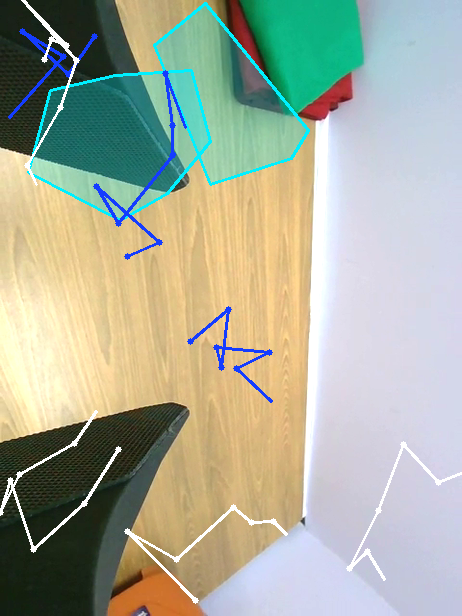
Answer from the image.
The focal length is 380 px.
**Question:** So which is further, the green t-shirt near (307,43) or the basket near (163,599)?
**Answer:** basket

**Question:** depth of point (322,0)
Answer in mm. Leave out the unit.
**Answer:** 462

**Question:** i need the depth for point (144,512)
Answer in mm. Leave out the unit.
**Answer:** 586

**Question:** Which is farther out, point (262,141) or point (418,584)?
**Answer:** point (418,584)

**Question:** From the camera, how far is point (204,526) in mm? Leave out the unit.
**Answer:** 682

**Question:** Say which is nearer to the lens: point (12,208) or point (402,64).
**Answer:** point (12,208)

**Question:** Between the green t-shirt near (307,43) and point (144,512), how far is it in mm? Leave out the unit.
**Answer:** 695

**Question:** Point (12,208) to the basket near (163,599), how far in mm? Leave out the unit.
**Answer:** 582

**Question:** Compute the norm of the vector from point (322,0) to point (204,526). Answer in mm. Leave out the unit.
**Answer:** 823

